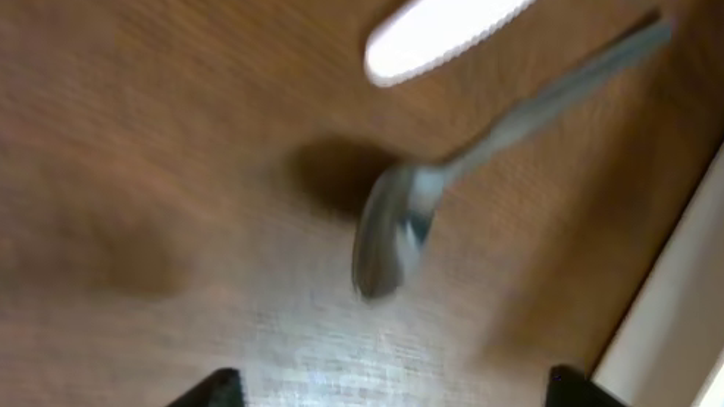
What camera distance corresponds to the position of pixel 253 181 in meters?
0.108

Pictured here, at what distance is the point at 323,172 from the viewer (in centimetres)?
11.5

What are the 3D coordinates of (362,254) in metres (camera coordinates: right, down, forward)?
(0.000, 0.012, 0.111)

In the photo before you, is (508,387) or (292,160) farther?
(508,387)

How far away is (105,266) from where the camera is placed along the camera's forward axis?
0.099 m

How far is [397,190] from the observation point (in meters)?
0.113

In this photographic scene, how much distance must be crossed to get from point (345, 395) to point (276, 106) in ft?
0.276

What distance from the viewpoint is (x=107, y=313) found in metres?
0.102

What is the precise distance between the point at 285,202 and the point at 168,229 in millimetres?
26

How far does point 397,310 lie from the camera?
0.448ft

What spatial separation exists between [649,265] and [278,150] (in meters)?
0.168

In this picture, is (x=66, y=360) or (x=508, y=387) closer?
(x=66, y=360)

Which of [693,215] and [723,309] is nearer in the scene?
[723,309]

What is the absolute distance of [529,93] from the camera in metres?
0.136

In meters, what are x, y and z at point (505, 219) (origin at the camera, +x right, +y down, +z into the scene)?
(0.045, 0.005, 0.146)

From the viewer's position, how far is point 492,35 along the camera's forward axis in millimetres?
125

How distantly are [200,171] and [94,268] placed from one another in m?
0.028

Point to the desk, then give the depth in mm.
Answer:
(103, 178), 95 mm

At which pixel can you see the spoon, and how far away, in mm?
(394, 237), 109 mm
